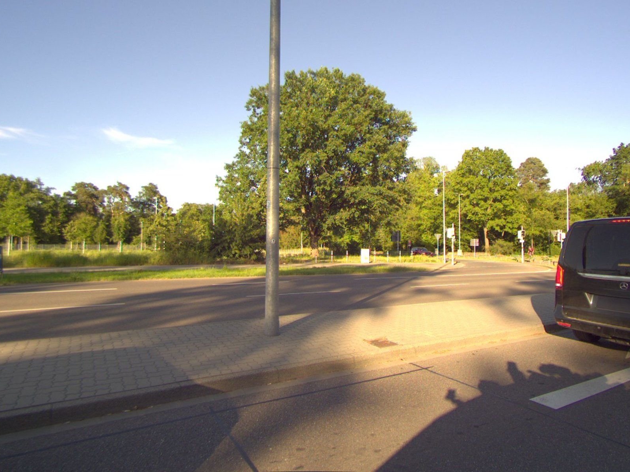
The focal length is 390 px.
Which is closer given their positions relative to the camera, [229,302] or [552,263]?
[552,263]

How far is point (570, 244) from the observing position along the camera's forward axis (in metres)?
5.51

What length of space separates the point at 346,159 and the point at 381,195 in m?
6.80

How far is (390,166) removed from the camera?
44.6m

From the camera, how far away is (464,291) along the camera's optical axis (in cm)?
1123

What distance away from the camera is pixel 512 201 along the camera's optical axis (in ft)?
253

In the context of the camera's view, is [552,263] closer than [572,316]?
No

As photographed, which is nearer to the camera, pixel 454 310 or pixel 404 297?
pixel 454 310

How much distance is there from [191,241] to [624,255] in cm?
2536

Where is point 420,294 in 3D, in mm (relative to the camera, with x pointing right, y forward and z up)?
(2905, 10661, -1536)

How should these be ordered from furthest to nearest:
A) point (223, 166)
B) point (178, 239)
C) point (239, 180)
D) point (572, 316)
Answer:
1. point (223, 166)
2. point (239, 180)
3. point (178, 239)
4. point (572, 316)

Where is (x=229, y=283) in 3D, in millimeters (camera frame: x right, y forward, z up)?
(-2808, 12740, -1511)

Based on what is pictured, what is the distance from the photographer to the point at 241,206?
88.8 feet

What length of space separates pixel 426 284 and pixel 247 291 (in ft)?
19.8

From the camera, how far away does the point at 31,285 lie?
11.9m

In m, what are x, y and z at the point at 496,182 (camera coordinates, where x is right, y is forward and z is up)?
(34.85, 74.83, 9.96)

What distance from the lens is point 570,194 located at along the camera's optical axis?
7157 cm

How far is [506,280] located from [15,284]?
56.2ft

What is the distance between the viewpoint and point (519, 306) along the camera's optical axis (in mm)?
8117

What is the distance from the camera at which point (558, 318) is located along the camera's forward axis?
545 cm

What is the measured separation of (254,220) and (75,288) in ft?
61.9

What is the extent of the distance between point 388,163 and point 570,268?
3349 centimetres

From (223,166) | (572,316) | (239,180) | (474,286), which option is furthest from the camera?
(223,166)
